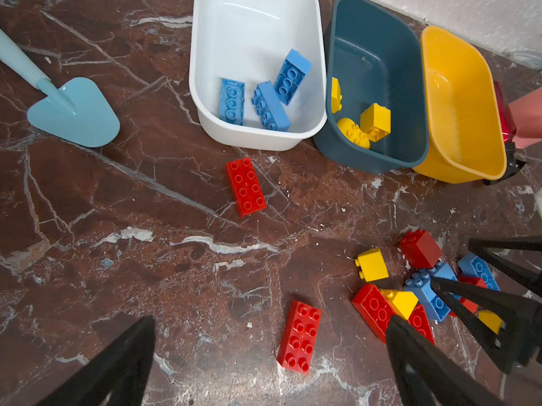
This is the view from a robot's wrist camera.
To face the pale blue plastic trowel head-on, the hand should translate 21 centimetres left and 5 centimetres up.
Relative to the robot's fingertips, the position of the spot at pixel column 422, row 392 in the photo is lower.
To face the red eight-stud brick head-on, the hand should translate 3 centimetres right and 16 centimetres down.
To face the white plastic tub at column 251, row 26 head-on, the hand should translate 2 centimetres left and 15 centimetres up.
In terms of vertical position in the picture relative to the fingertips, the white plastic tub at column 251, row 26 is further up.
